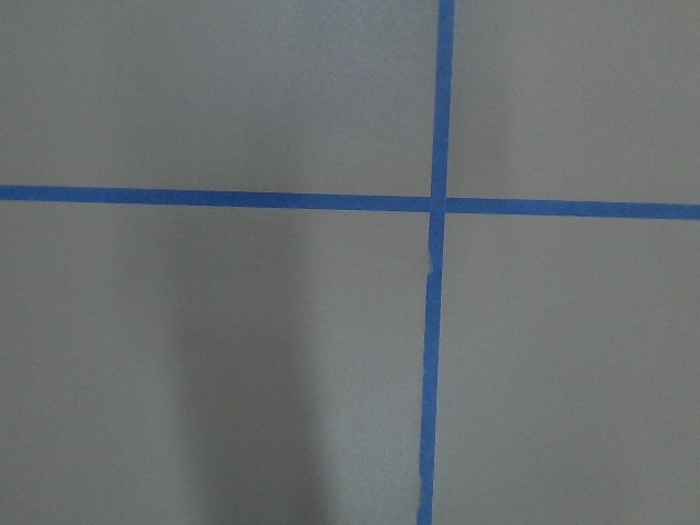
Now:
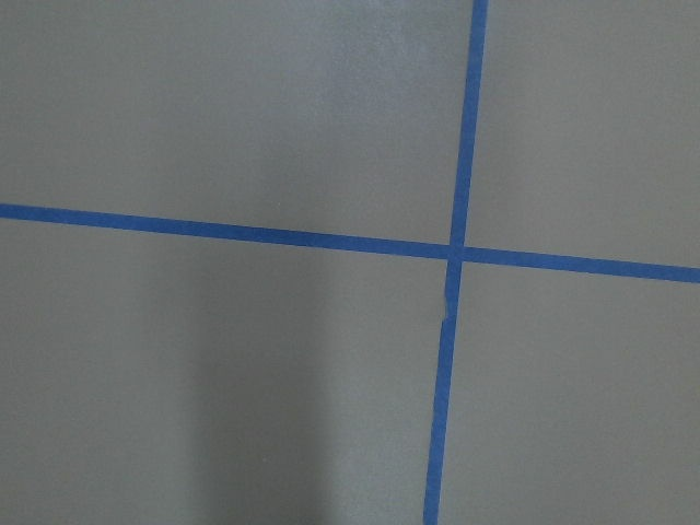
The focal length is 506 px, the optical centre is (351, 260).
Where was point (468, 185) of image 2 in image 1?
[447, 132]
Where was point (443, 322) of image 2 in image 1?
[428, 276]
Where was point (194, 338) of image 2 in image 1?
[175, 310]
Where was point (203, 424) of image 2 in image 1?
[192, 395]
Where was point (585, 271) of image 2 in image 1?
[572, 215]
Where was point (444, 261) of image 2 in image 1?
[426, 214]
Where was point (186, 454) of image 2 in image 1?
[177, 426]
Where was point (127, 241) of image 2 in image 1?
[97, 214]
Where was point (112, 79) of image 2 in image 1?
[64, 43]
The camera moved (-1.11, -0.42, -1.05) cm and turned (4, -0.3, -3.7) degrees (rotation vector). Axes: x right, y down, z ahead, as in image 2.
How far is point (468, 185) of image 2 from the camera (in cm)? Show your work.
Same point in image 1: (447, 132)
Lens distortion: small
Corrected for the turn = (447, 132) rotated by (-4, 0.3, 3.7) degrees = (455, 175)
Shift in x = 455 - 468 = -13 px
Pixels from centre = 455 - 351 = 104 px
Depth = (focal length × move right - pixels from centre × move ahead) / shift = (506 × (-1.11) - 104 × (-1.05)) / (-13) = (-561.66 - (-109.2)) / (-13) = -452.46 / (-13) = 34.8 cm
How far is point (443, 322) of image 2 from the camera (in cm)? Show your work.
Same point in image 1: (428, 276)
Lens distortion: small
Corrected for the turn = (428, 276) rotated by (-4, 0.3, 3.7) degrees = (429, 317)
Shift in x = 429 - 443 = -14 px
Pixels from centre = 429 - 351 = 78 px
Depth = (focal length × move right - pixels from centre × move ahead) / shift = (506 × (-1.11) - 78 × (-1.05)) / (-14) = (-561.66 - (-81.9)) / (-14) = -479.76 / (-14) = 34.3 cm
